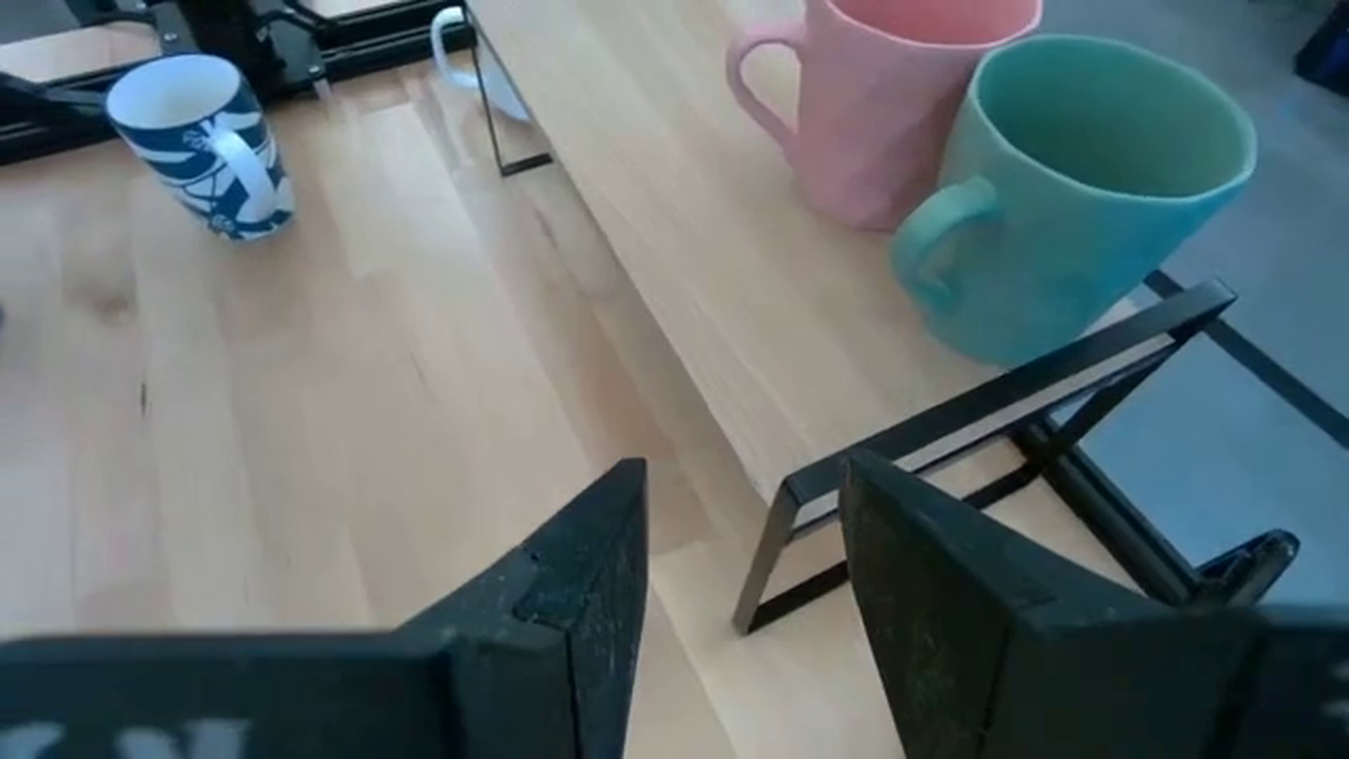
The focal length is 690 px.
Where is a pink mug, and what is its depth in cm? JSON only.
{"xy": [888, 51], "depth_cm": 24.2}
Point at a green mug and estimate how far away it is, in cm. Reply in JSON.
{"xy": [1099, 159], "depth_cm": 25.2}
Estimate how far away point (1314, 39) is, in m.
2.054
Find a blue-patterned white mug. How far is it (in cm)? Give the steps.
Position in the image: (184, 112)
Edges: (163, 183), (257, 105)
Span in the image = sqrt((257 - 163)^2 + (183 - 105)^2) = 122 px
True span: about 8.1 cm
Depth = focal length * true span / span in the image = 690 * 8.1 / 122 = 45.8 cm
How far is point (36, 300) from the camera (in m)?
0.479
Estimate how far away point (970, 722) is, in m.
0.069
